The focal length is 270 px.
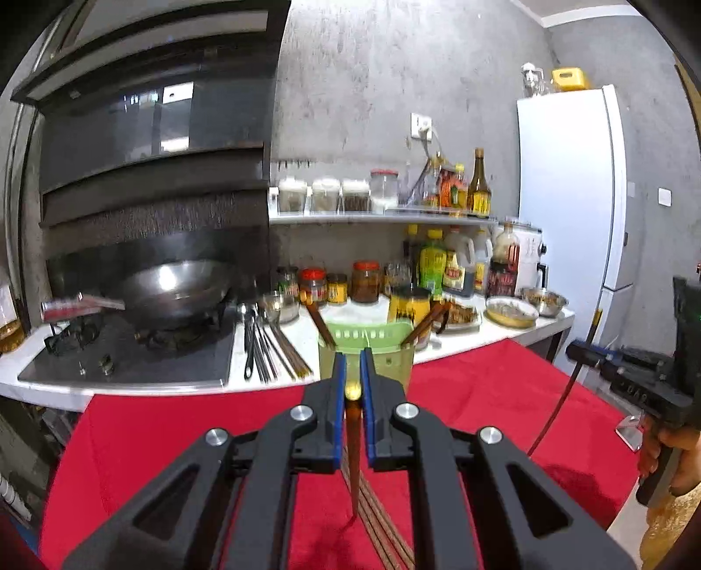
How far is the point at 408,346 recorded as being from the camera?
358 mm

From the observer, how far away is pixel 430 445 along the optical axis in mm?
60

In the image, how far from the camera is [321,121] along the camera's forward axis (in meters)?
0.714

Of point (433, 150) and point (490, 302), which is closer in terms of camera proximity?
point (490, 302)

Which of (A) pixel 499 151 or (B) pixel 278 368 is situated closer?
(B) pixel 278 368

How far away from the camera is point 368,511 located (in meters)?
0.235

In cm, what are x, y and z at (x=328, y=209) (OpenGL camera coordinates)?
(-6.0, 24.1, -72.8)

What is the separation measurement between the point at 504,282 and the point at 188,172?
107.5cm

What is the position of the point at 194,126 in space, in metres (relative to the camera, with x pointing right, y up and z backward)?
(-0.434, 0.472, -0.554)

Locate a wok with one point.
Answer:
(175, 294)

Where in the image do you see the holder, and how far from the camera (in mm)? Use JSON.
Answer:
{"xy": [388, 362], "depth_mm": 363}

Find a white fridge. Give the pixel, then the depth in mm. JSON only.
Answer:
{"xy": [570, 211], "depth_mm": 764}

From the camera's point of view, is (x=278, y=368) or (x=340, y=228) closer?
(x=278, y=368)

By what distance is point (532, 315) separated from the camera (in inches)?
27.05

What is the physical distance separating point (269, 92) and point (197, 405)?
2.593ft

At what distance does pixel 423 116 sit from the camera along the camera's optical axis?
2.615 ft

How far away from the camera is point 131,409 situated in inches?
12.97

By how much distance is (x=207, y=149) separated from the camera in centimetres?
59.4

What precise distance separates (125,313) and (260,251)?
0.462m

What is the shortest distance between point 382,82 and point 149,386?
1089mm
